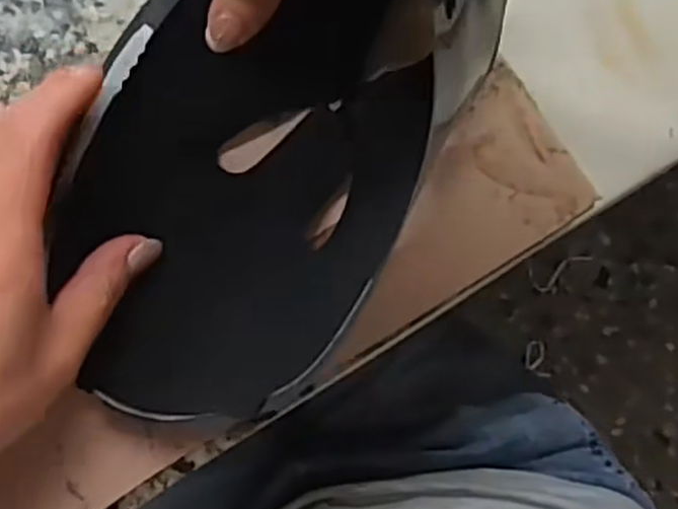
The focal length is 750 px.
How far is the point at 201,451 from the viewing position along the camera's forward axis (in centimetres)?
30.7

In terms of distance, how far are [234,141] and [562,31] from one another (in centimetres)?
17.1

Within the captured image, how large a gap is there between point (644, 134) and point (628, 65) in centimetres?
3.4

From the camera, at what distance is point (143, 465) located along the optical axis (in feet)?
0.989

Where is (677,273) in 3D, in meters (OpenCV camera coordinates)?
(0.466, 0.020, 1.144)

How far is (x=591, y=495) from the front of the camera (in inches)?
17.06

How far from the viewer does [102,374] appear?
11.58 inches

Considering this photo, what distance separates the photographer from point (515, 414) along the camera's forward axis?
0.441 m

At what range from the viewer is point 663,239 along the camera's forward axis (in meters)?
1.149

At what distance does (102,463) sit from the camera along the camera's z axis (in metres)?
0.298

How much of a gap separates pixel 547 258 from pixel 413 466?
0.746 m

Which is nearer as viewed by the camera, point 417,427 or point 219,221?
point 219,221

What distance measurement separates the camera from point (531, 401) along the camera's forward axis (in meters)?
0.459

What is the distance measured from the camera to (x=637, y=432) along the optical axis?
113.3 centimetres

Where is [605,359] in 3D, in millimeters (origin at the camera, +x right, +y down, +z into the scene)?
(358, 139, 1124)

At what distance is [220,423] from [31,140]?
0.455ft

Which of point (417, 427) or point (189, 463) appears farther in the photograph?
point (417, 427)

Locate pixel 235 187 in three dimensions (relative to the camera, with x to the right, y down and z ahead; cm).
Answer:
(-4.4, -2.8, 30.9)

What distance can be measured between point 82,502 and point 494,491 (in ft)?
0.686

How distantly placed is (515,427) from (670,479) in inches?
32.02
